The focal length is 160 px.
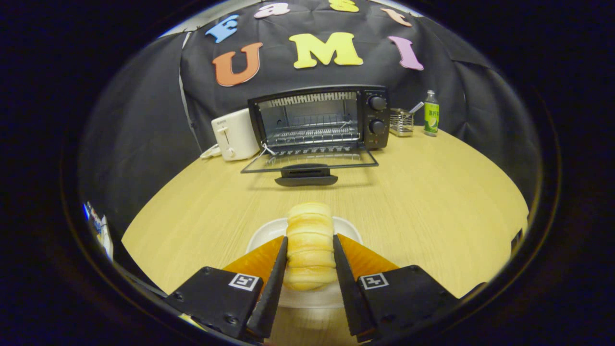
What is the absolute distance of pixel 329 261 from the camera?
108mm

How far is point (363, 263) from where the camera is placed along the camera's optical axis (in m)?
0.09

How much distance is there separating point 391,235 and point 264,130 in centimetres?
36.5

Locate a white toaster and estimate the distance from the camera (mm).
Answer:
[234, 134], 379 mm

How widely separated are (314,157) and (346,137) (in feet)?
0.32

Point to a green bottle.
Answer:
(431, 114)

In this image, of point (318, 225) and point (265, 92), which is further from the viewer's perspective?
point (265, 92)

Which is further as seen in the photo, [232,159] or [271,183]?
[232,159]

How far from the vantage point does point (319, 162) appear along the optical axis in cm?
36.5

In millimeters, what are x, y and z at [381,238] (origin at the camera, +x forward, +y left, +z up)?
(171, -88, -85)

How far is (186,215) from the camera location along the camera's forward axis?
9.59 inches

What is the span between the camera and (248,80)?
0.59 m

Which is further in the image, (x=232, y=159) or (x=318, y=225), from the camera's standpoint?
(x=232, y=159)

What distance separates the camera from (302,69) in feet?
1.85

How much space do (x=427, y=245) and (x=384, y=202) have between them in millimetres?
106

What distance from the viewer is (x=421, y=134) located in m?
0.48

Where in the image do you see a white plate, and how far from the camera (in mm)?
(269,230), 195 mm

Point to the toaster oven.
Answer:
[320,120]

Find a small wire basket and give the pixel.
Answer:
[401, 123]

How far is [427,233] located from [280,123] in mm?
501

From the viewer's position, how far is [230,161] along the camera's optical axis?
452mm

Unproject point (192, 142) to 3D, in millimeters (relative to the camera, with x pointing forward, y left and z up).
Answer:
(745, 732, 264)

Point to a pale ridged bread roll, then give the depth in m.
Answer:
[310,245], 0.120 m
